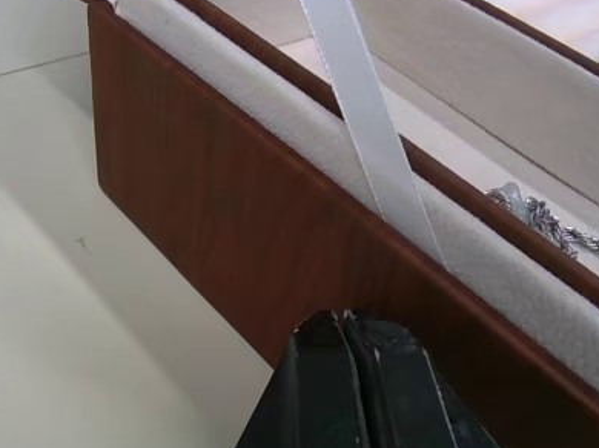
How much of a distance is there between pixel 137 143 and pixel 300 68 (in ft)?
0.162

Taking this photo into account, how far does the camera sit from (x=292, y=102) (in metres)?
0.102

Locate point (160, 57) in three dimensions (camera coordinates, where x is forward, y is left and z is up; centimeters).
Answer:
(12.0, 2.7, 3.2)

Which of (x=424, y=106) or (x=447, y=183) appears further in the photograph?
(x=424, y=106)

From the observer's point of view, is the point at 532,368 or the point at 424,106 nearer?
the point at 532,368

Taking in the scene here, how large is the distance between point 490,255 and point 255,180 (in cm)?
4.6

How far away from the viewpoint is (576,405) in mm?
77

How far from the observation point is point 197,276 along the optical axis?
5.55 inches

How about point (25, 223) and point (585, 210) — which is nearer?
point (585, 210)

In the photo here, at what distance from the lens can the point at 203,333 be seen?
0.135m

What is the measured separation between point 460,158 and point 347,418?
0.272 feet

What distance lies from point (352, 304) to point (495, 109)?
6.5cm

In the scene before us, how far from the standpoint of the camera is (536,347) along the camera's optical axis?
3.19 inches

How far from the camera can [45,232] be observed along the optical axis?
14.8cm

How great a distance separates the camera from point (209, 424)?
119mm

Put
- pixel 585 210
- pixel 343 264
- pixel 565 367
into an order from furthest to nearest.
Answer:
pixel 585 210 > pixel 343 264 > pixel 565 367

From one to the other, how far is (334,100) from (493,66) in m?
0.057

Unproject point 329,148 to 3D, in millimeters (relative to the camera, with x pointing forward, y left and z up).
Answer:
(98, -5, 12)

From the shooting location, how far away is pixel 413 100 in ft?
0.488

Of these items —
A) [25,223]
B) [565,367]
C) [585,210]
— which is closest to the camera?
[565,367]

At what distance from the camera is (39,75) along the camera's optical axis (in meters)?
0.195

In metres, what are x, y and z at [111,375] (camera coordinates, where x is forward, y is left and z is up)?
(0.123, 0.039, -0.031)

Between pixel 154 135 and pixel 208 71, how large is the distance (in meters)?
0.024
